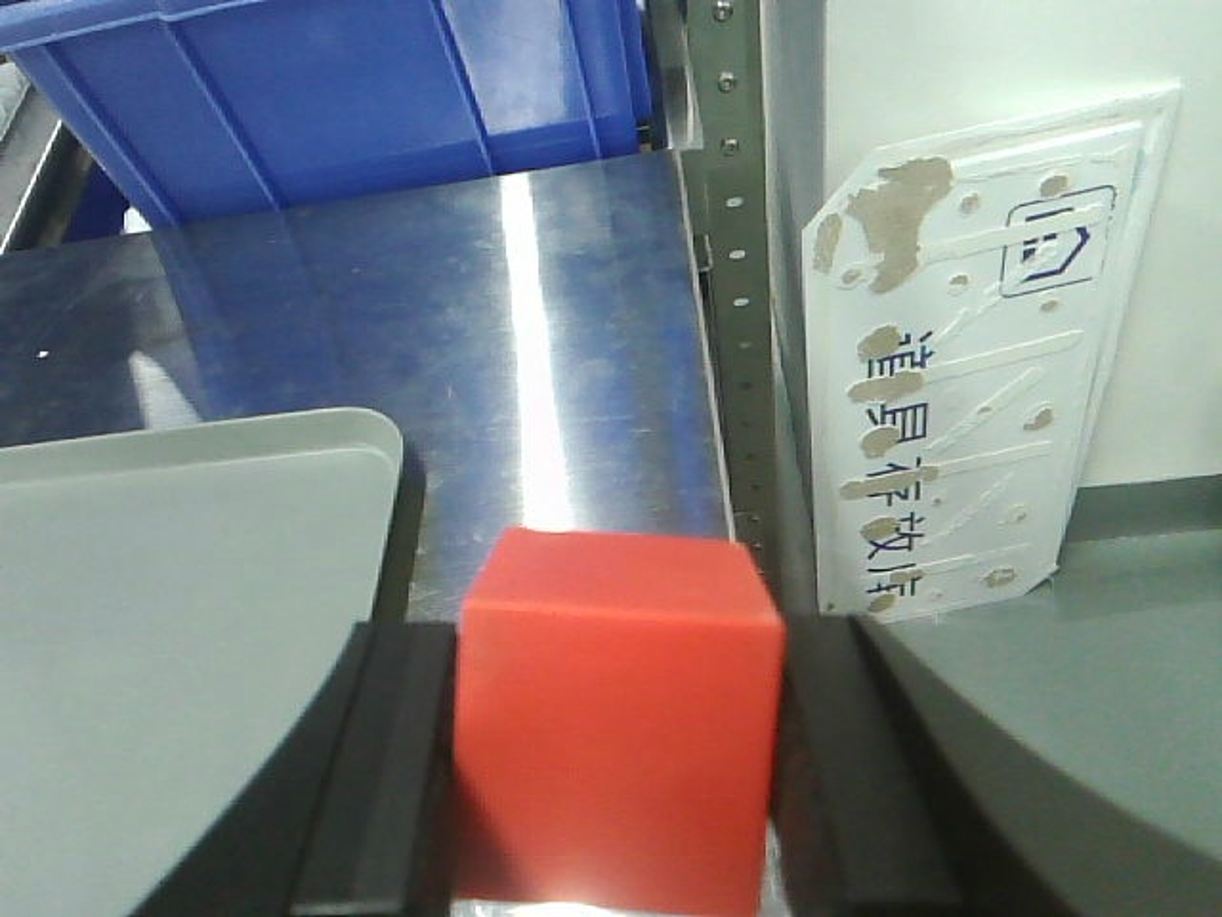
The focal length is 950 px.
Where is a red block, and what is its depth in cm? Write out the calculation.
Position in the image: (621, 654)
Opposite edges: (456, 709), (774, 732)
Span in pixels = √((774 - 456)² + (732 - 709)²) = 319 px
Physical span ≈ 3.3 cm
Distance = focal length × physical span / span in pixels = 950 × 3.3 / 319 = 9.8 cm
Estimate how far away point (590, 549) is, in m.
0.118
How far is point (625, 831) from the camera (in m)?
0.099
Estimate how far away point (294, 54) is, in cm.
49.8
